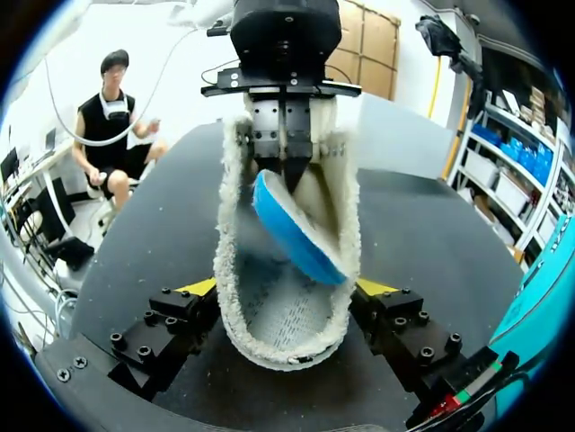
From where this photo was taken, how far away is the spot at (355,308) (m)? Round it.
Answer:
It's about 0.09 m away.
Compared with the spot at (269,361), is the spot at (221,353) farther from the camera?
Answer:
yes
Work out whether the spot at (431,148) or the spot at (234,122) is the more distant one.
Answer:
The farther one is the spot at (431,148).
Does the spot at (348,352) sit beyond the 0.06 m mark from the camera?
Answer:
yes
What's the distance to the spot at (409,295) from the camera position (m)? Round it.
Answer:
Around 0.07 m.
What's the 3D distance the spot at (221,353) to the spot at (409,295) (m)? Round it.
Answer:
~0.11 m
